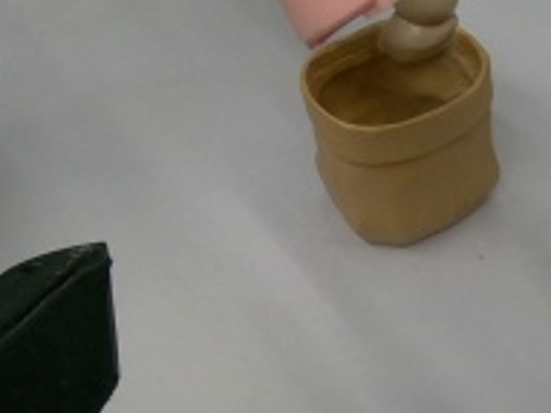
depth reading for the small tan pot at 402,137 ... 235 millimetres.
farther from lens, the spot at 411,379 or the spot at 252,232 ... The spot at 252,232.
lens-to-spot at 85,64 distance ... 427 millimetres.
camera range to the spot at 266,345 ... 271 millimetres.
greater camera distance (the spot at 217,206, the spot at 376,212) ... The spot at 217,206.
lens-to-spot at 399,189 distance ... 255 millimetres.
